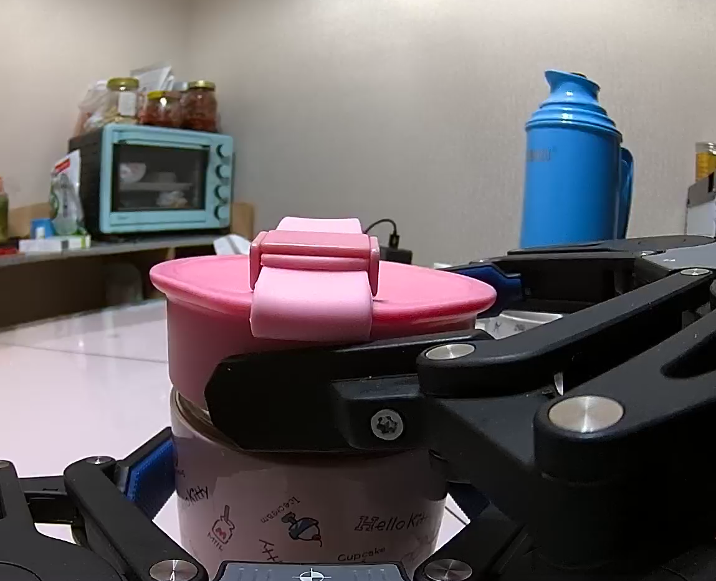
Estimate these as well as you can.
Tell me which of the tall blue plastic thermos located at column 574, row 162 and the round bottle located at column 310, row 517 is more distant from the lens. tall blue plastic thermos
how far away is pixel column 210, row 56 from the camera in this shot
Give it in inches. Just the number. 53.0
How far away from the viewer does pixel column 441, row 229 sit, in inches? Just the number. 42.0
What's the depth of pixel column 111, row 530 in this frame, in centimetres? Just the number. 6.8
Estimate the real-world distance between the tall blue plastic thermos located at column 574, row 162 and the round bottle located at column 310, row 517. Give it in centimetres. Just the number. 48.0
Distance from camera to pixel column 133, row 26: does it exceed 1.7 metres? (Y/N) N
